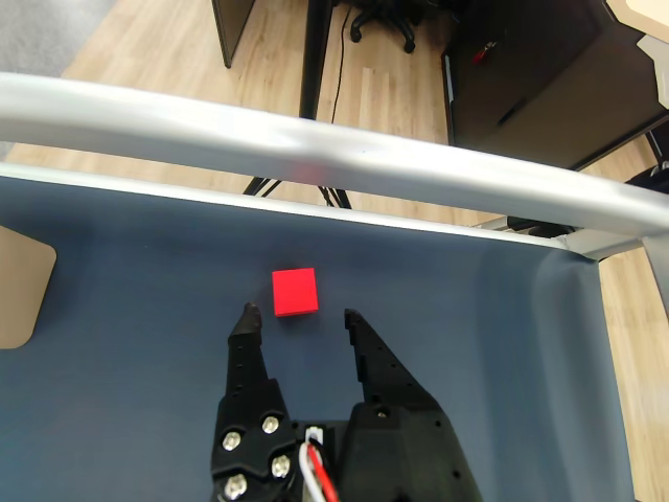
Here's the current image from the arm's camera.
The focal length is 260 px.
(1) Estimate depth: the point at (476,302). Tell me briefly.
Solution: Looks like 22 cm.
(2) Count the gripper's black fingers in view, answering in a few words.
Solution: Two fingers.
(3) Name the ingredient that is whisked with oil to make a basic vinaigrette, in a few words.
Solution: Vinegar.
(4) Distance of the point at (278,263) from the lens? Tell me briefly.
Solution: Approximately 20 cm.
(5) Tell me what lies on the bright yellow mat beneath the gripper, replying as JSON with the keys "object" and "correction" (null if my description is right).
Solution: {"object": "a red block", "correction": "the mat is dark blue, not bright yellow"}
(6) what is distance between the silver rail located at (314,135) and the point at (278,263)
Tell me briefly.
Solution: Somewhere around 11 cm.
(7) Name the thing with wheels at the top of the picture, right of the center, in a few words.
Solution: The base of an office chair.
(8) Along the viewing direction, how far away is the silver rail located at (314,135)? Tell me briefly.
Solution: Approximately 12 cm.
